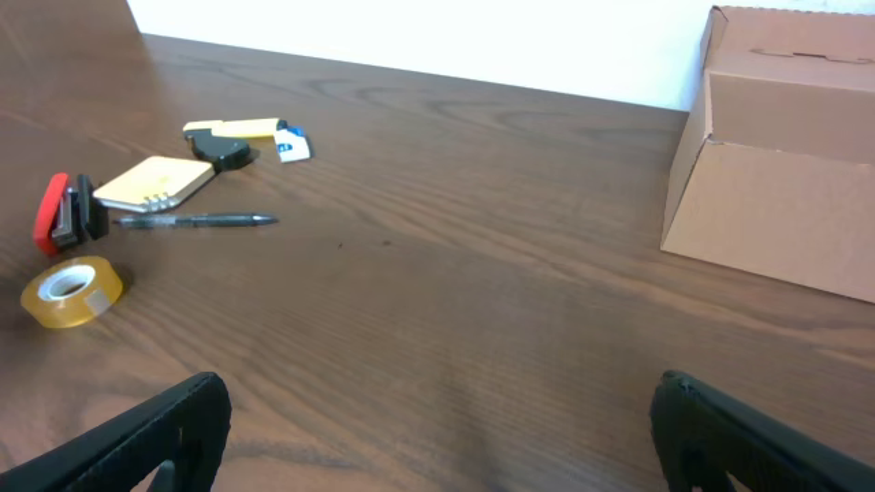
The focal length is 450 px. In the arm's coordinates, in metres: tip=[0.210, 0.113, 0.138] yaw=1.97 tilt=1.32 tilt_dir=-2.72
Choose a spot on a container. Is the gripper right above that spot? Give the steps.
Container: at (779, 192)
Spot straight below the gripper: below the image
Error right in the image ≈ 0.216 m
Error up in the image ≈ 0.190 m
Image right, in the arm's axes = (cos(yaw), sin(yaw)) = (cos(1.97), sin(1.97)) = (-0.389, 0.921)
Image up, in the arm's axes = (-sin(yaw), cos(yaw)) = (-0.921, -0.389)
Move = error right × image right + error up × image up = 0.216 × (-0.389, 0.921) + 0.190 × (-0.921, -0.389) = (-0.259, 0.125) m
New position = tip + move = (0.210, 0.113) + (-0.259, 0.125) = (-0.049, 0.238) m
Distance to move = √((-0.259)² + 0.125²) = 0.288 m
Lined up (within 0.02 m)? 0.288 ≥ 0.02, so no
